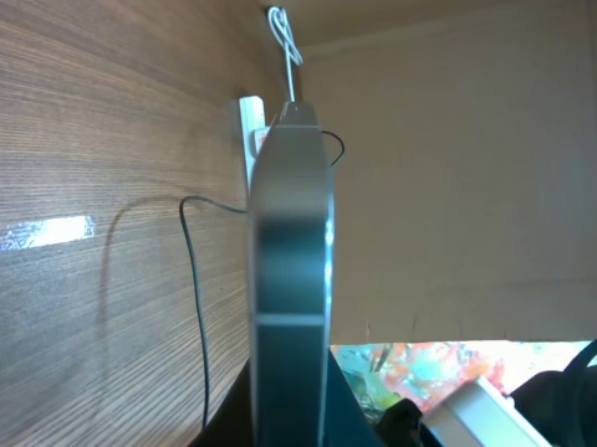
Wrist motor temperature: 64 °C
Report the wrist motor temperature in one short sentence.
The wrist motor temperature is 64 °C.
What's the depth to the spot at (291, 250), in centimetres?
Approx. 5.4 cm
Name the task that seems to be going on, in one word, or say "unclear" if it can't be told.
Unclear
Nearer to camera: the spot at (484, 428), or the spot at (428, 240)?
The spot at (484, 428)
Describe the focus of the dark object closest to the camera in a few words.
Blurry and out of focus.
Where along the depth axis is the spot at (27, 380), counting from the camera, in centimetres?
Approx. 26.9 cm
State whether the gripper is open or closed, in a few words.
Can't tell for sure.
